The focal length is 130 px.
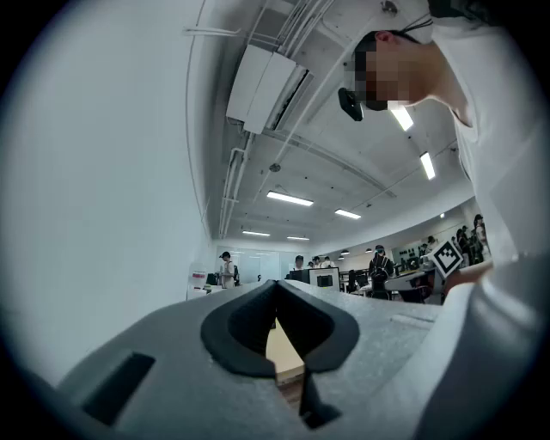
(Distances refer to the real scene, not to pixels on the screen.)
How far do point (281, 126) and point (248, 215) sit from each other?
4.648m

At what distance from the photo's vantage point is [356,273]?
454.0 centimetres

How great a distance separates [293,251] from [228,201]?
4.132 meters

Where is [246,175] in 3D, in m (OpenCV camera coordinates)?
(-0.841, -1.226, 3.565)

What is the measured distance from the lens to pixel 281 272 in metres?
5.600

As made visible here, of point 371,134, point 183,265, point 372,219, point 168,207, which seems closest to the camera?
point 168,207

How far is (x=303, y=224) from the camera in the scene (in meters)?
6.659

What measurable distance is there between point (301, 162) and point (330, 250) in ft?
15.102

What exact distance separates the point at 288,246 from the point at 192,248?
15.593 ft

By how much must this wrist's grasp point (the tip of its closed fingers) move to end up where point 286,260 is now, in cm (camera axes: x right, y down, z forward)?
(50.4, 192.6, 575.5)

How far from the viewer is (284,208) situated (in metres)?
5.309

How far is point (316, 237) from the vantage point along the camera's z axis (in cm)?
661.6

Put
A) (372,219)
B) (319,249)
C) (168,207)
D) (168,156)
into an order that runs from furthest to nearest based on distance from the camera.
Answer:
(319,249) → (372,219) → (168,207) → (168,156)

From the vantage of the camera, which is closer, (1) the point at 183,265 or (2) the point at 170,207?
(2) the point at 170,207

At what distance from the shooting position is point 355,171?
3.023 m

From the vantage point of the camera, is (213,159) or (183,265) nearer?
(183,265)

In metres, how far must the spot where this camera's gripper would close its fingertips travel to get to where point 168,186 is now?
1.094

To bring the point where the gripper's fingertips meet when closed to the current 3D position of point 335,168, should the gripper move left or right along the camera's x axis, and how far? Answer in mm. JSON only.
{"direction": "right", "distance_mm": 1588}

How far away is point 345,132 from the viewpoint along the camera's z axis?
210.2 centimetres

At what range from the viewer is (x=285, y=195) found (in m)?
2.972

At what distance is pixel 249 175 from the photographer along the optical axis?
11.674ft

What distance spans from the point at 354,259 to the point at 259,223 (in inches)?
211.06

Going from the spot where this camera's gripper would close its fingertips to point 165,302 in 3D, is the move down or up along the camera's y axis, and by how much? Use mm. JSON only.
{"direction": "down", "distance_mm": 735}

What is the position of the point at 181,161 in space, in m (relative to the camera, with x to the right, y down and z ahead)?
(-0.797, -0.481, 0.911)

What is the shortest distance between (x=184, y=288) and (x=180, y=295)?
23.1 centimetres

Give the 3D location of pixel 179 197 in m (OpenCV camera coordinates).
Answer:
(-0.912, -0.201, 1.056)
